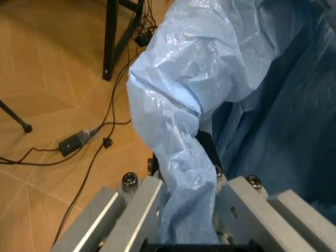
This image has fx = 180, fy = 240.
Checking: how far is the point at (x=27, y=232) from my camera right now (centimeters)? 65.7
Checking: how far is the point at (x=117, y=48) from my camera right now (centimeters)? 129.3
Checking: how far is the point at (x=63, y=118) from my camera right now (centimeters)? 94.2
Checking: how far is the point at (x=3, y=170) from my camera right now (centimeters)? 73.2
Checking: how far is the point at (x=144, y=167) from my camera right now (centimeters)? 94.7
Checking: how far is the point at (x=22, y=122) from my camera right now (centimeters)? 79.2
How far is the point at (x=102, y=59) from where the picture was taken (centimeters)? 128.1
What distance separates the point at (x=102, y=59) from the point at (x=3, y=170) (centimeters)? 78.1
